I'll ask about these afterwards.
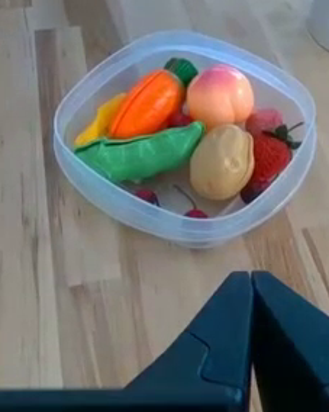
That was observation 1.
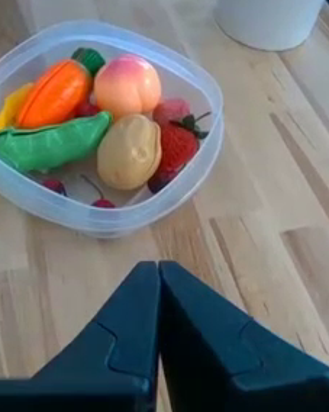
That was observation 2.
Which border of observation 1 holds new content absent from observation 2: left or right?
left
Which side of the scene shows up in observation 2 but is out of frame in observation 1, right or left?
right
